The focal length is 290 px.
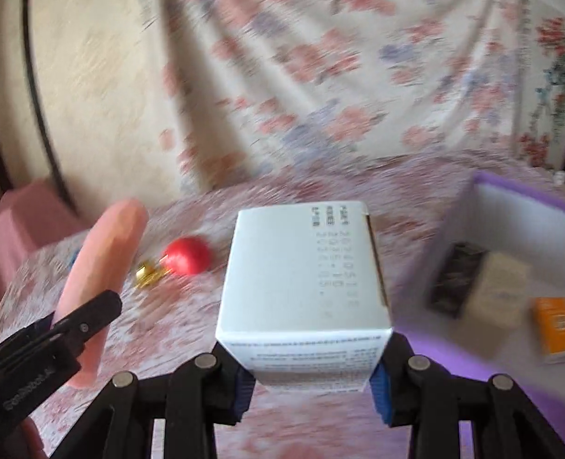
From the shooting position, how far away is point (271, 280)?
72 millimetres

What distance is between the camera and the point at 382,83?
694 millimetres

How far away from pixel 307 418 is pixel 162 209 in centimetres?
49.5

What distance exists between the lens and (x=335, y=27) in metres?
0.595

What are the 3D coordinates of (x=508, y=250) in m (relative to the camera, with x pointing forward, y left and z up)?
(0.275, -0.280, -0.025)

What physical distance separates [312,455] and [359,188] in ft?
1.419

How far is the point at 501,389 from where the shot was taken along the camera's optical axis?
5.3 cm

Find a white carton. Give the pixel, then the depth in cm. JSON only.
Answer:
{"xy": [305, 291], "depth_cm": 6.9}

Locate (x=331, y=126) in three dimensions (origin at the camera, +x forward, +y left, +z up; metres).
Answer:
(0.754, -0.130, 0.288)

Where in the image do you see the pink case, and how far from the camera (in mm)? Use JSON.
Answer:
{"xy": [97, 281], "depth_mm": 158}

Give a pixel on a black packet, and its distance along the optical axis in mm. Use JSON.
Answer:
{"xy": [456, 279], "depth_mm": 239}

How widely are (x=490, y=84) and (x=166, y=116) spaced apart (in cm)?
103.2

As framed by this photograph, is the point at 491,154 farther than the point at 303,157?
No

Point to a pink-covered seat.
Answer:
(16, 235)

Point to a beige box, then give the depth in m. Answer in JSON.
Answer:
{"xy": [498, 298], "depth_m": 0.196}

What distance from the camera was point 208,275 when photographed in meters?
0.381

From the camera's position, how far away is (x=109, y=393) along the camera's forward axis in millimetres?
62

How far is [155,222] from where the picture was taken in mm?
527

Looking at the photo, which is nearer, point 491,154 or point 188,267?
point 188,267

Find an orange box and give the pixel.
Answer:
[558,328]

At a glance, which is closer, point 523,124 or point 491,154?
point 491,154

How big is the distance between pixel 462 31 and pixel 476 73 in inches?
6.21

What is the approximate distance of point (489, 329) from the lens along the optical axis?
0.688ft
